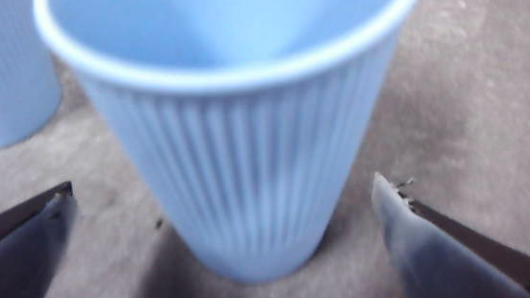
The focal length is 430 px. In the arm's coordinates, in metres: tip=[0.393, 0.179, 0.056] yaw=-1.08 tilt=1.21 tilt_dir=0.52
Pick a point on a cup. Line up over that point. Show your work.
Cup: pixel (246, 98)
Going straight down, the gripper lands at: (235, 257)
Error right in the picture ≈ 0.006 m
Error up in the picture ≈ -0.026 m (measured parallel to the ground, though from here the point appears above the landing spot)
Picture right, in the arm's axes = (cos(yaw), sin(yaw)) = (cos(-1.08), sin(-1.08)) = (0.471, -0.882)
Picture up, in the arm's axes = (-sin(yaw), cos(yaw)) = (0.882, 0.471)
Move = error right * picture right + error up * picture up = 0.006 * (0.471, -0.882) + (-0.026) * (0.882, 0.471) = (-0.020, -0.018) m
Target = tip + move = (0.393, 0.179) + (-0.020, -0.018) = (0.373, 0.161) m
Distance to move = sqrt((-0.020)^2 + (-0.018)^2) = 0.027 m
Lined up already (within 0.02 m)? 0.027 >= 0.02, so no
